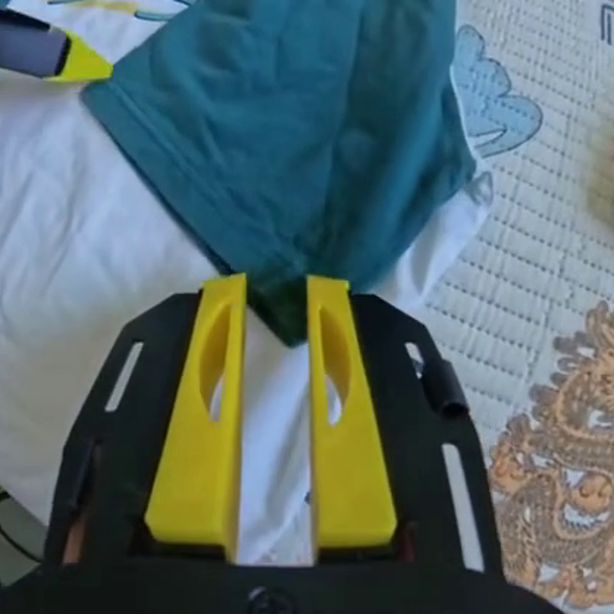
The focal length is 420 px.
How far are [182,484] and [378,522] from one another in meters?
0.033

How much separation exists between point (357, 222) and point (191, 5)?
18.2 cm

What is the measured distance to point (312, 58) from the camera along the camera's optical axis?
208 millimetres

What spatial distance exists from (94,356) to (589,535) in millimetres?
290

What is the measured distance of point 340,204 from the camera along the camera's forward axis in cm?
20.2

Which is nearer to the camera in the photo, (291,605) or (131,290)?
(291,605)

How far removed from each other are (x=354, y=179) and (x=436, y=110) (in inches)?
2.30

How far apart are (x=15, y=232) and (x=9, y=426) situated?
0.118m

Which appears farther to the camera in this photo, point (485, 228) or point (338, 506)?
point (485, 228)

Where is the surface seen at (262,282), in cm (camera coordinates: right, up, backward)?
(-2.1, 1.2, -19.8)

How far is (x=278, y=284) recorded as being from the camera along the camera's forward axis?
0.647 ft

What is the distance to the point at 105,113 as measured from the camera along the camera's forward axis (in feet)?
0.708

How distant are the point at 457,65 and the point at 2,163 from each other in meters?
0.293

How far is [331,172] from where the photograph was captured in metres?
0.205

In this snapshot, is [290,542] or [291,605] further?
[290,542]

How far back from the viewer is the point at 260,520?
0.190 metres

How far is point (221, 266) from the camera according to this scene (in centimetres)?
20.3

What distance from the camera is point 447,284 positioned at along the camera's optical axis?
0.661 ft

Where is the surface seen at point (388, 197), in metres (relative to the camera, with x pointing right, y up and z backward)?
(0.039, 0.052, -0.192)

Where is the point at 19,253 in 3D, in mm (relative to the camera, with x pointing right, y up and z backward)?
(-170, 31, -211)

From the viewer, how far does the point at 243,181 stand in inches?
8.13
